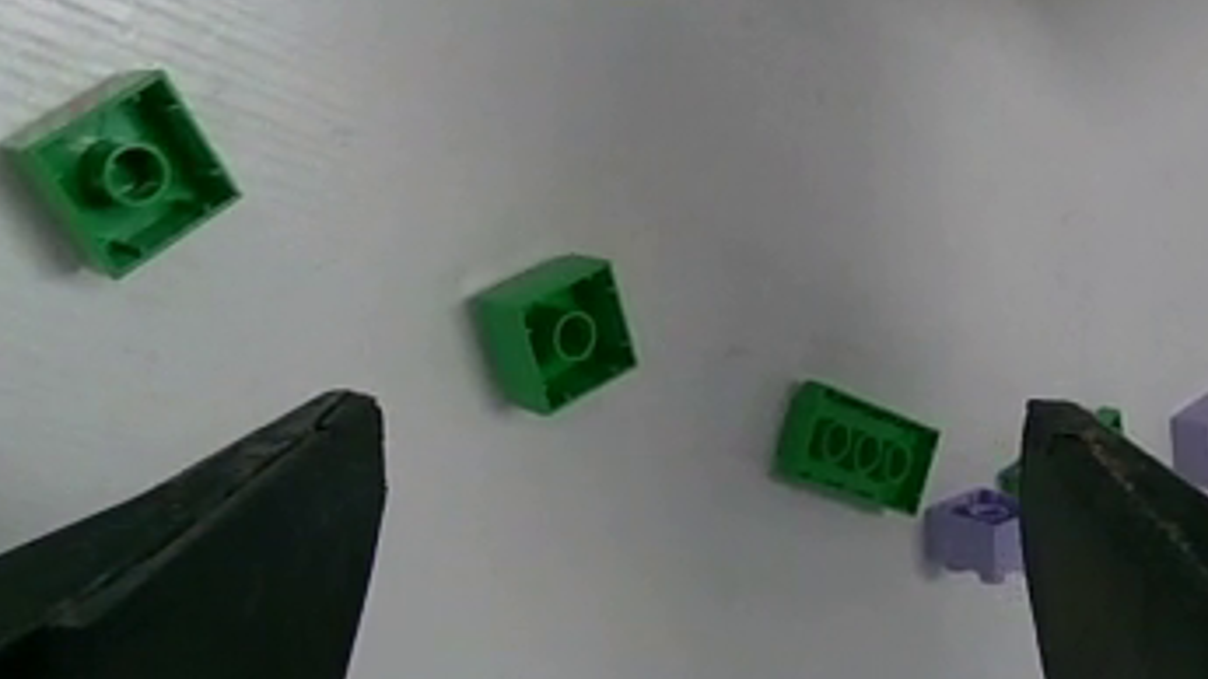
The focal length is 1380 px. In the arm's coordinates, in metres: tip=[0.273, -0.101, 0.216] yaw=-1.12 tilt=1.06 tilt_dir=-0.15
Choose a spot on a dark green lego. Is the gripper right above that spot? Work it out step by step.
Dark green lego: pixel (120, 162)
Where the gripper would land: (60, 293)
Offset right in the image ≈ 0.009 m
Offset up in the image ≈ 0.028 m
Image right, in the arm's axes = (cos(yaw), sin(yaw)) = (cos(-1.12), sin(-1.12)) = (0.436, -0.900)
Image up, in the arm's axes = (-sin(yaw), cos(yaw)) = (0.900, 0.436)
Move = offset right × image right + offset up × image up = 0.009 × (0.436, -0.900) + 0.028 × (0.900, 0.436) = (0.029, 0.004) m
Target = tip + move = (0.273, -0.101) + (0.029, 0.004) = (0.302, -0.097) m
Length of the move = √(0.029² + 0.004²) = 0.029 m
Lined up (within 0.02 m)? 0.029 ≥ 0.02, so no
